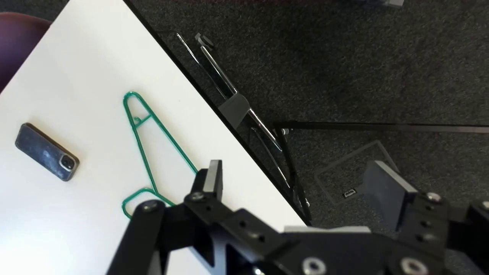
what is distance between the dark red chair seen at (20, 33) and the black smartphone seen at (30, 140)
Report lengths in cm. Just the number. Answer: 23.2
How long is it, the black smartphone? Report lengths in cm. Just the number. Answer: 15.5
